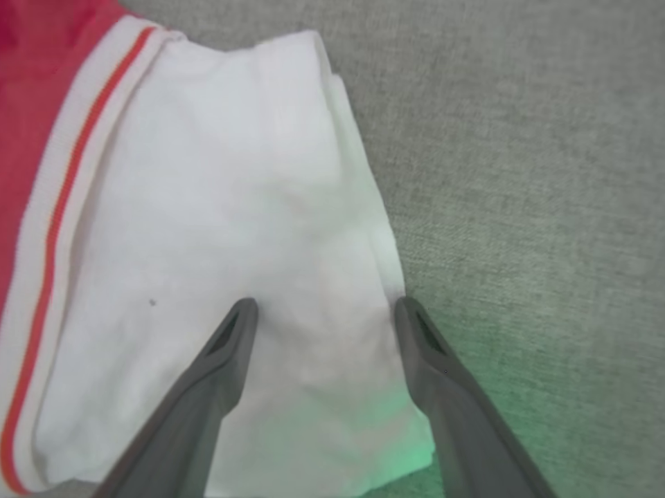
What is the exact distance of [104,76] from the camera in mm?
98

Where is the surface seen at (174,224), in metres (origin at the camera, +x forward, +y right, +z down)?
(0.100, -0.047, -0.007)

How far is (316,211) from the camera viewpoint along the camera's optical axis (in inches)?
3.78

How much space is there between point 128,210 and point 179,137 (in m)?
0.027

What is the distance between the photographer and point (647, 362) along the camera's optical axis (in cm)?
9.8

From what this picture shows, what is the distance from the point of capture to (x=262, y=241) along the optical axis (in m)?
0.099

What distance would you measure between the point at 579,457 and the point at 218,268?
117 millimetres

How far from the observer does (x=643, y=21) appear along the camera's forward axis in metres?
0.111

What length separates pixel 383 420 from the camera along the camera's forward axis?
0.312 ft

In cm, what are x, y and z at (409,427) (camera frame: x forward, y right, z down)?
(9.5, 2.1, 4.9)

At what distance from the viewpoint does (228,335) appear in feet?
0.286

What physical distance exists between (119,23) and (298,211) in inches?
3.29

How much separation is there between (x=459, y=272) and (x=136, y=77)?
0.112 metres

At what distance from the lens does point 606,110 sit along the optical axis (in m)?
0.107

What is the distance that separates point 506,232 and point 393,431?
6.6cm

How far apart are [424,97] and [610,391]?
10.2 centimetres

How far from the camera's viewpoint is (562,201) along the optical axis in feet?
0.341

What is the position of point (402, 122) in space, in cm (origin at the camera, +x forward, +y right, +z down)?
(10.9, 2.2, -4.0)
